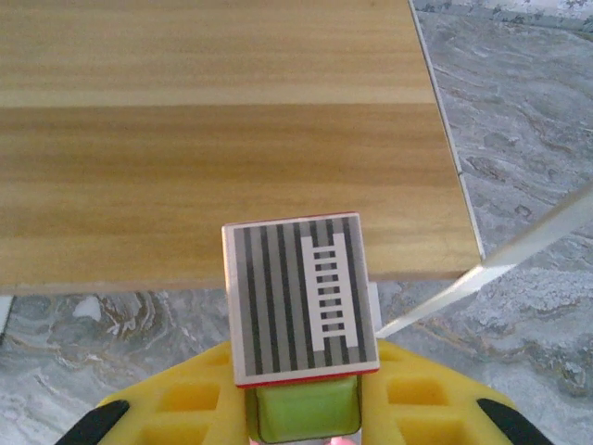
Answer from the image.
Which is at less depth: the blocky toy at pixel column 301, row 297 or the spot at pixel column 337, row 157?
the blocky toy at pixel column 301, row 297
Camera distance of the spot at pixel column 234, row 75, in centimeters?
16.4 cm
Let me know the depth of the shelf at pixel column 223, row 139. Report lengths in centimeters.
14.9 cm
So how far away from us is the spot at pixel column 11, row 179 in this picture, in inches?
5.4 in
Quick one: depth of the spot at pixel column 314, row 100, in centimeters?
16.0 cm
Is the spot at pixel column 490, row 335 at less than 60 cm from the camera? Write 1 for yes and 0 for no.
1
